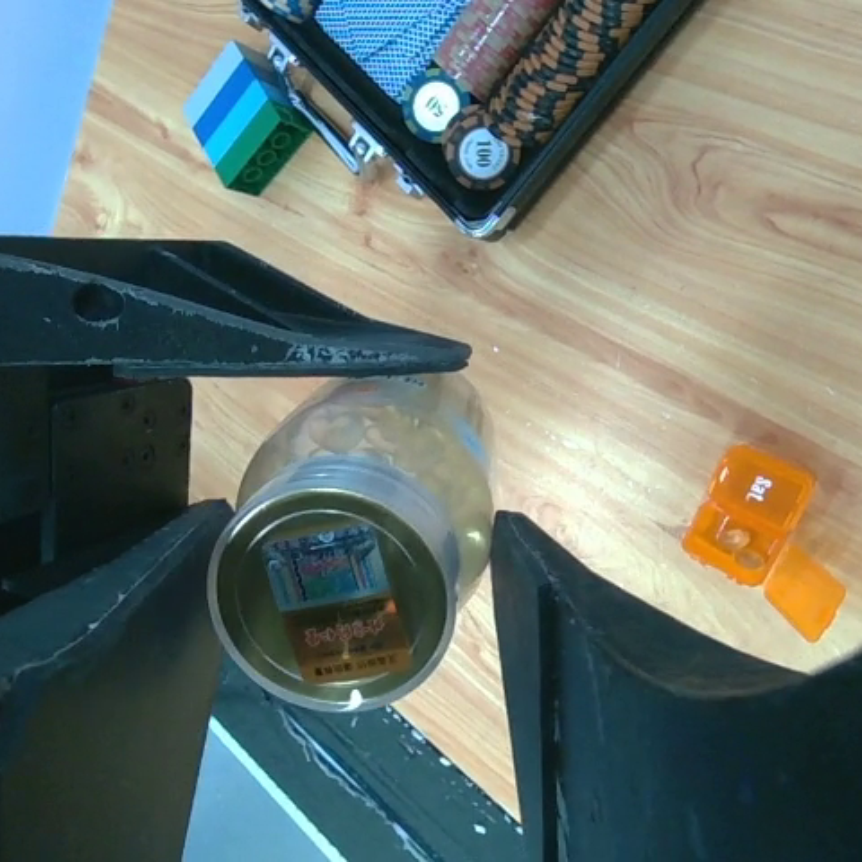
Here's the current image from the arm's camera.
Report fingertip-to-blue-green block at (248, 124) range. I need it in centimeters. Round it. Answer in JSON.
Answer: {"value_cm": 43}
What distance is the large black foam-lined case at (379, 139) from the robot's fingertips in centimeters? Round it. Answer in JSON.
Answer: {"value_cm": 34}
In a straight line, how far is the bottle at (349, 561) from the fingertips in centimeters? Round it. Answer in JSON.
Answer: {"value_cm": 3}
